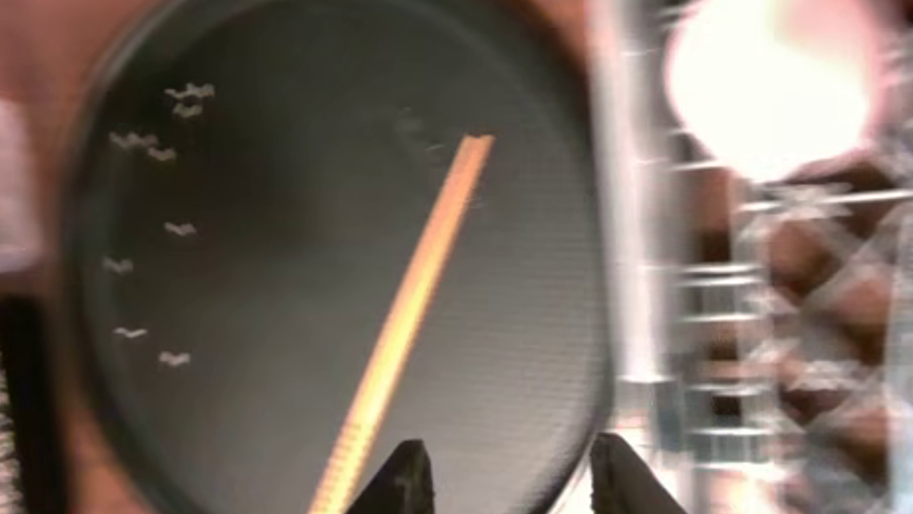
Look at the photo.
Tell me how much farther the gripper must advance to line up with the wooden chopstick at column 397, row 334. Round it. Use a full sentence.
The remaining forward travel before the fingers are even with the wooden chopstick at column 397, row 334 is 9 inches.
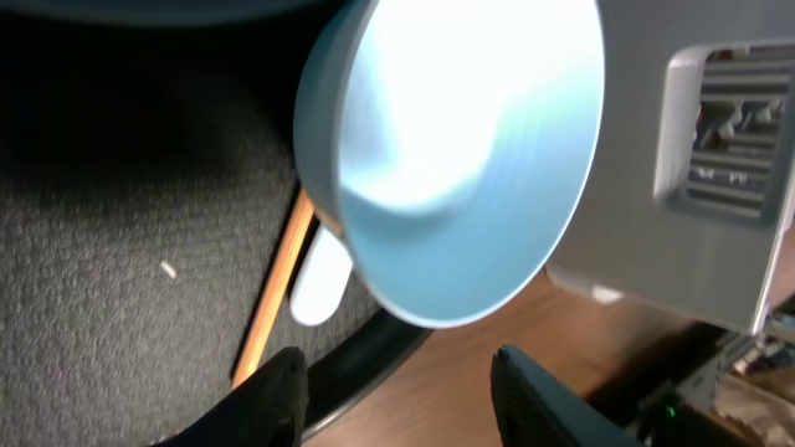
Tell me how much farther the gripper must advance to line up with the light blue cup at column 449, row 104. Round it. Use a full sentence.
The remaining forward travel before the fingers are even with the light blue cup at column 449, row 104 is 4 inches.
